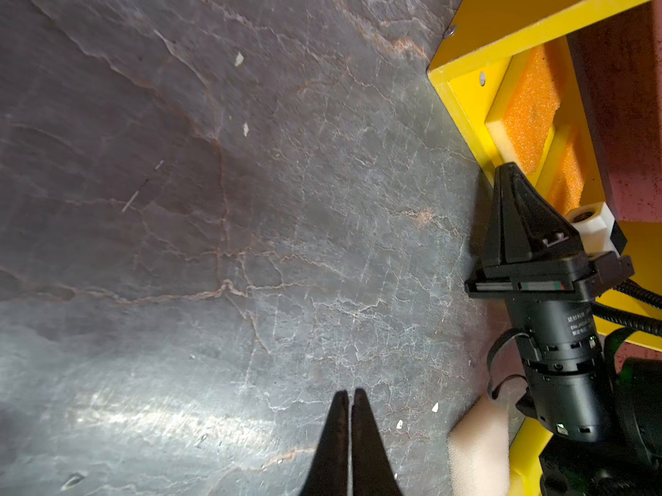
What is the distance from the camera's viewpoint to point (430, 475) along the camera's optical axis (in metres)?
0.263

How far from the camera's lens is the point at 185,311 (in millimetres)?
135

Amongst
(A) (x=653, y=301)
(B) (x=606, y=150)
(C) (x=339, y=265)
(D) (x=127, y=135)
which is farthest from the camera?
(B) (x=606, y=150)

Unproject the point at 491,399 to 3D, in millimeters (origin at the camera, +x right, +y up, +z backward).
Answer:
(185, -163, -309)

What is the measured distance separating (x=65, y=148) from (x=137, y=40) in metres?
0.048

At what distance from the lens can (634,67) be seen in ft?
1.179

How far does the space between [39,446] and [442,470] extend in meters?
0.308

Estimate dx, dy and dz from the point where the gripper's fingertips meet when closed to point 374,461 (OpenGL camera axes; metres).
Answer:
(0.004, 0.004, 0.030)

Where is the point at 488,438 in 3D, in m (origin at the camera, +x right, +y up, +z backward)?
(0.158, -0.178, -0.269)

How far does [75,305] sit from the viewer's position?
11.5 centimetres

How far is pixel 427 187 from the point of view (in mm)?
216

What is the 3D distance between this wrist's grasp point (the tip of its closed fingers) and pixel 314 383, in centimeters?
9.1

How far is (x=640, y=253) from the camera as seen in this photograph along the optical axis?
1.383 feet

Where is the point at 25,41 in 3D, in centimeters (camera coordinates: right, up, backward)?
(-10.1, 6.4, -10.0)

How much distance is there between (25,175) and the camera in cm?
10.4

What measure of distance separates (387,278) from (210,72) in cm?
15.3

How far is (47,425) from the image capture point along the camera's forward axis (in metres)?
0.114

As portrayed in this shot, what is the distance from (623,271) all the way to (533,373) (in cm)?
9.5

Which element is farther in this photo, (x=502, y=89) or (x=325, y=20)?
(x=502, y=89)

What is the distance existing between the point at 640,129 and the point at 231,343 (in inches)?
25.85

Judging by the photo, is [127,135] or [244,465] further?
[244,465]

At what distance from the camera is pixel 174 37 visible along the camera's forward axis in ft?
0.397

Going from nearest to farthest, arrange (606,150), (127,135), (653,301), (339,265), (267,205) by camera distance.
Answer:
(127,135)
(267,205)
(339,265)
(653,301)
(606,150)

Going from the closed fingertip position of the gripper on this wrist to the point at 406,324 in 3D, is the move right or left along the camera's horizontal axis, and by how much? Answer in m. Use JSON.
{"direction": "right", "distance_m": 0.054}

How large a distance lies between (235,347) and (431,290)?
16.0cm

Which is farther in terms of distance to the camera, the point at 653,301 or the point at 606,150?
the point at 606,150

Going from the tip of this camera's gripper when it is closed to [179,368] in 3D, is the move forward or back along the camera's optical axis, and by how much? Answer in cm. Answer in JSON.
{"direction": "forward", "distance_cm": 4.2}
